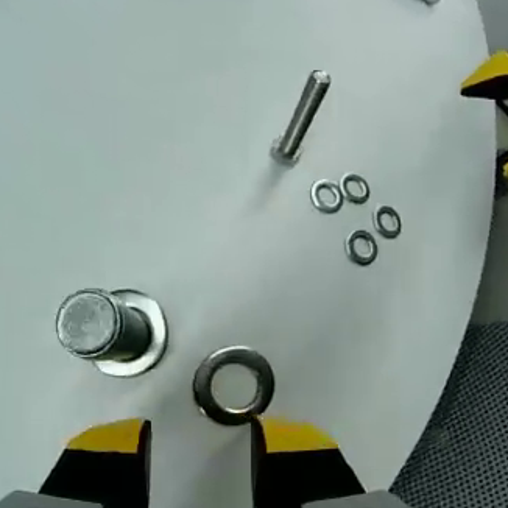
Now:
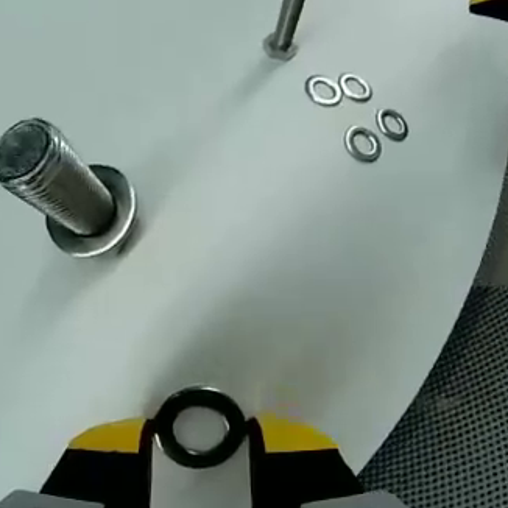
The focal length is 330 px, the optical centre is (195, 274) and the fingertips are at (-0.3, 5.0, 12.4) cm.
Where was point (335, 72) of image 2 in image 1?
[337, 175]
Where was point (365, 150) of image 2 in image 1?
[363, 253]
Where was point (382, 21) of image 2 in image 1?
[376, 106]
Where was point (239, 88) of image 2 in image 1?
[249, 194]
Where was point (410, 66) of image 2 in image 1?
[402, 153]
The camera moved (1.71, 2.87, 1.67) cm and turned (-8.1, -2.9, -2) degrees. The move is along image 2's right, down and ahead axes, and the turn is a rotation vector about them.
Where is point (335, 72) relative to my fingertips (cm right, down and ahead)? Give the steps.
In image 1: (337, 175)
Lens distortion: too large to triangulate
Depth by eye ≈ 13.8 cm
Right of the camera ≈ 7.4 cm
Down from the camera ≈ -10.6 cm
Offset = (right, down, depth) - fingertips = (7.4, -10.6, 13.8) - (-0.3, 5.0, 12.4) = (7.7, -15.6, 1.4) cm
Between the fingers? no
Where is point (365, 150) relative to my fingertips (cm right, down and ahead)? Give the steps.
In image 1: (363, 253)
Lens distortion: too large to triangulate
Depth by eye ≈ 13.4 cm
Right of the camera ≈ 8.1 cm
Down from the camera ≈ -5.9 cm
Offset = (right, down, depth) - fingertips = (8.1, -5.9, 13.4) - (-0.3, 5.0, 12.4) = (8.4, -10.9, 1.0) cm
Between the fingers? no
